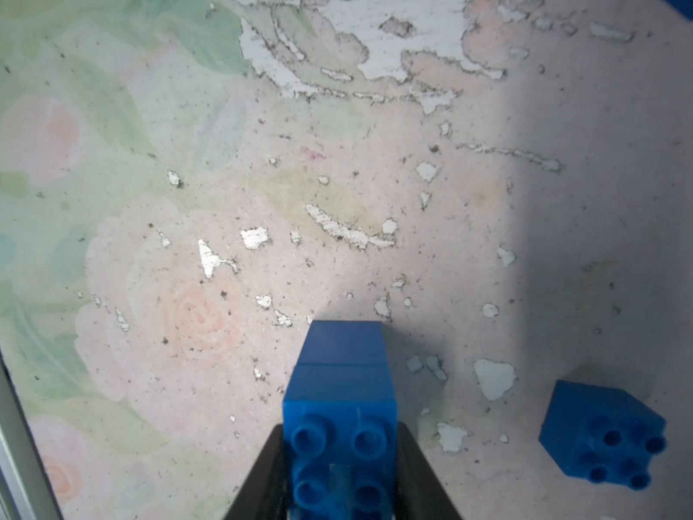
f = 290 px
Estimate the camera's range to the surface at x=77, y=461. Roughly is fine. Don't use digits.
six inches
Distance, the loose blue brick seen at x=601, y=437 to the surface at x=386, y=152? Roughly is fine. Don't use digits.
five inches
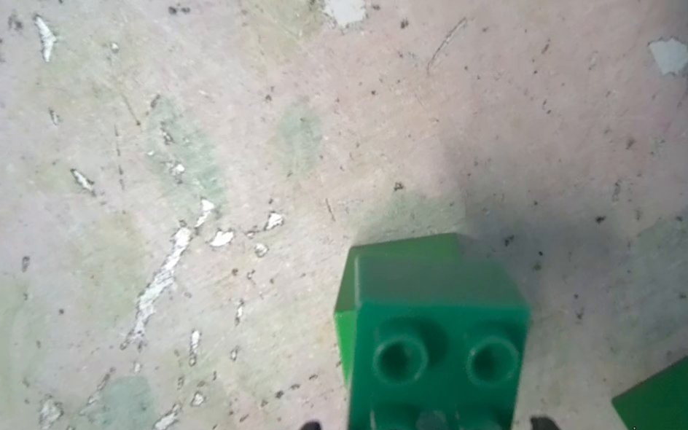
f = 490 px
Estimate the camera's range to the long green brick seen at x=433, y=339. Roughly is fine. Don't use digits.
three inches
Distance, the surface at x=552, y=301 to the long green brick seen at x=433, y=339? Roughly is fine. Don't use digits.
three inches
